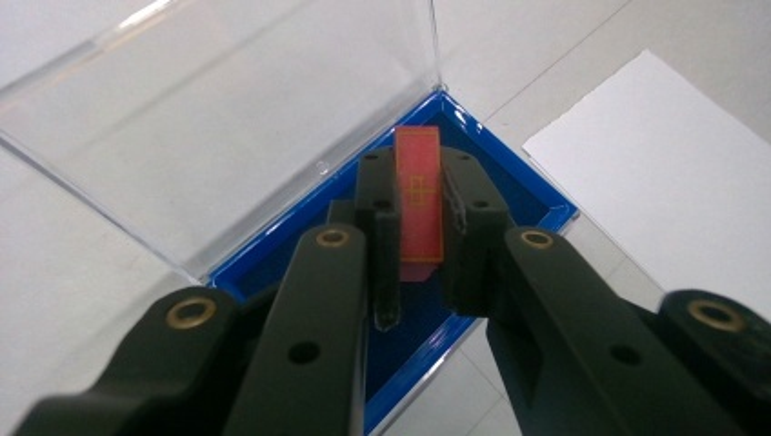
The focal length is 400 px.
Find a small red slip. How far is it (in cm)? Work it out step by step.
Position in the image: (419, 168)
Edges: (416, 128), (422, 280)
Size in the image = sqrt((422 - 416)^2 + (280 - 128)^2) = 152 px
True size: about 4.2 cm
Distance from the camera = focal length * true size / size in the image = 400 * 4.2 / 152 = 11.1 cm
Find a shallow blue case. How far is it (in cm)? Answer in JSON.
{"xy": [406, 349], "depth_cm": 14.6}
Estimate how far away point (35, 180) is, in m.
0.174
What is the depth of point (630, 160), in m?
0.194
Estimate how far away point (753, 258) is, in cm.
18.1
